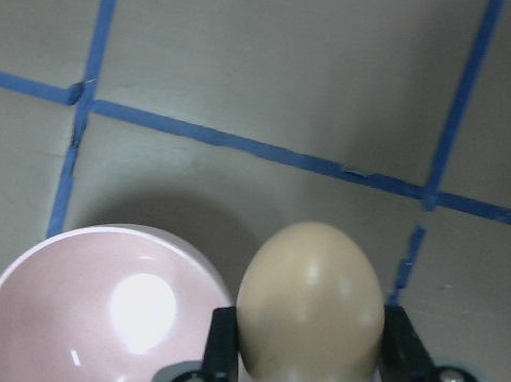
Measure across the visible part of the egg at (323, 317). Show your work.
Physical size ≈ 4.3 cm
Edge pixels: (237, 317), (382, 317)
Size in pixels = 382 − 237 = 145 px
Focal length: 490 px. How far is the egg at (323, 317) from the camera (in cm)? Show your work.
Depth = focal length × physical size ÷ size in pixels = 490 × 4.3 ÷ 145 = 14.5 cm
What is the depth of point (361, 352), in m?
0.138
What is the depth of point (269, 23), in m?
0.315
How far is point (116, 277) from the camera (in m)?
0.329
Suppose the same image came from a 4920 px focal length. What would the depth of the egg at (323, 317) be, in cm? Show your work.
Depth = focal length × physical size ÷ size in pixels = 4920 × 4.3 ÷ 145 = 145.9 cm
